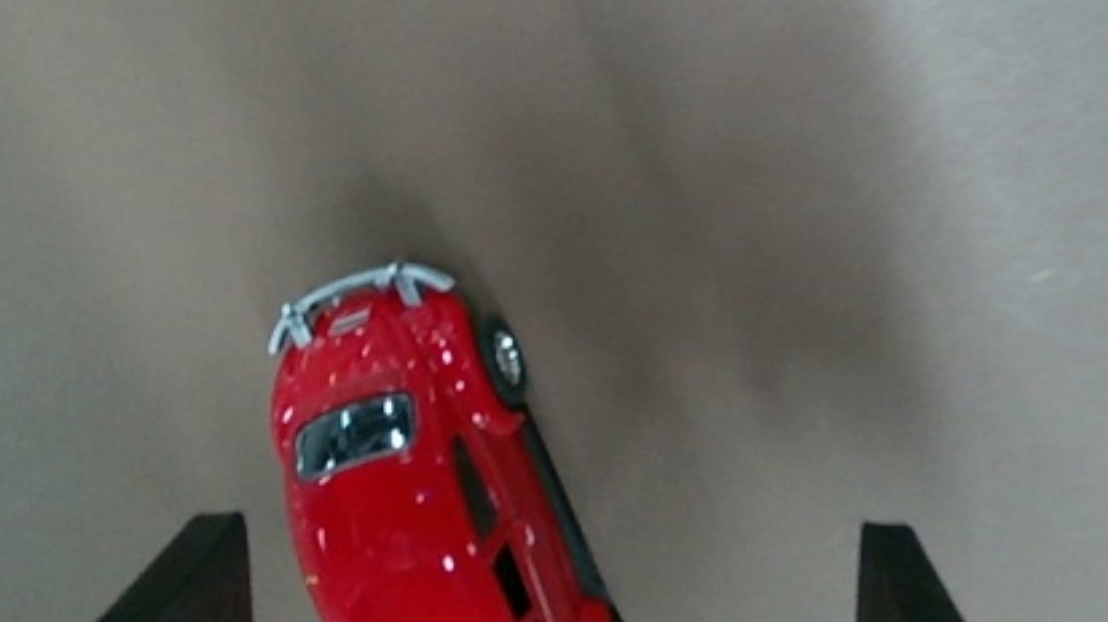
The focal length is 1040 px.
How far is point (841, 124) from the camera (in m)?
0.197
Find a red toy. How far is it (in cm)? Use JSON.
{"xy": [454, 583], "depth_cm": 18.2}
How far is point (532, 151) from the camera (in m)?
0.204
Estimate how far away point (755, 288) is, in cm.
20.4
